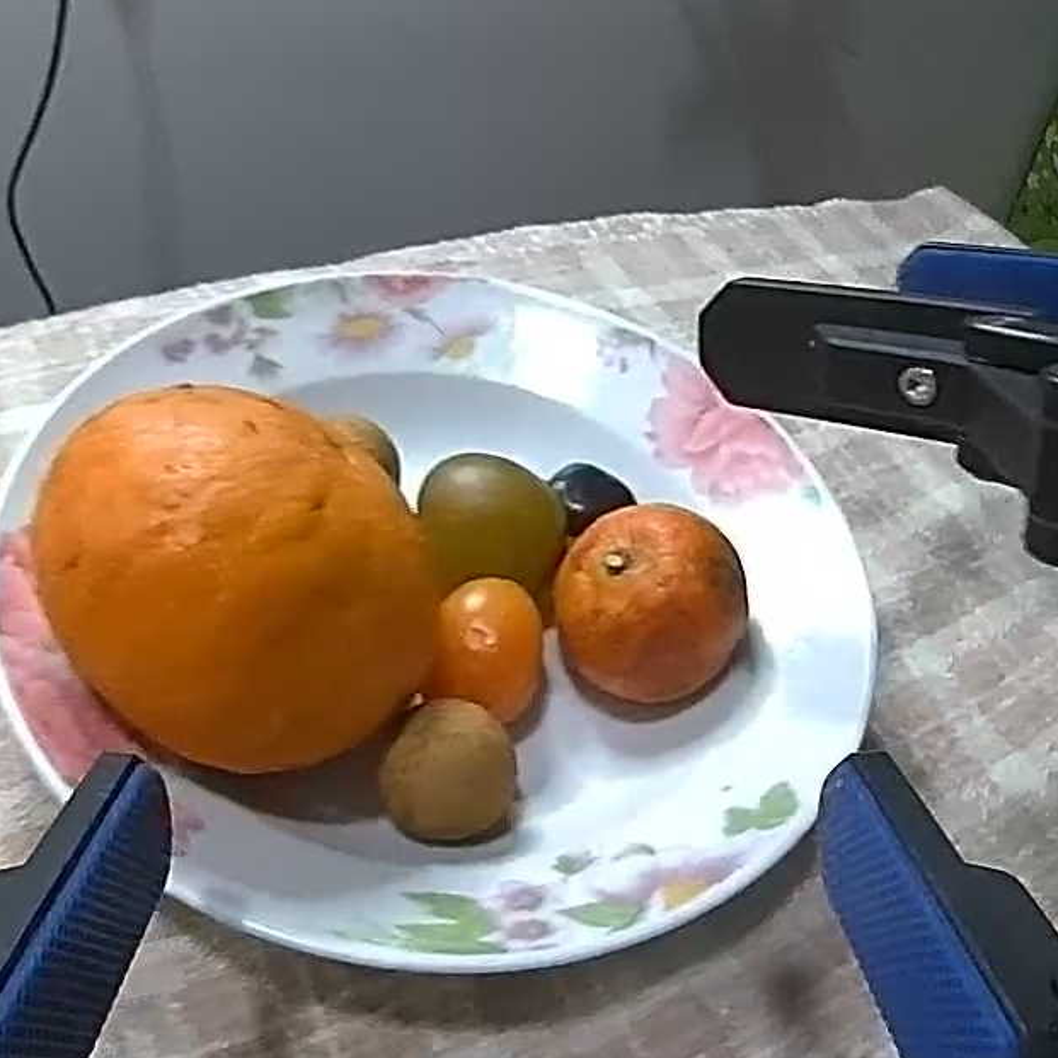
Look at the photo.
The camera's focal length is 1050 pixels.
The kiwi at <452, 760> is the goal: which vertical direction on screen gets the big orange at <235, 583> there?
down
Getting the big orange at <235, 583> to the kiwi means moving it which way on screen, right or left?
right
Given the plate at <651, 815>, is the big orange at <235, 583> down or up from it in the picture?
up
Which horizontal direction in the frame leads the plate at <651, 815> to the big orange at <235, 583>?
left
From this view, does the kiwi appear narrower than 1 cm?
no
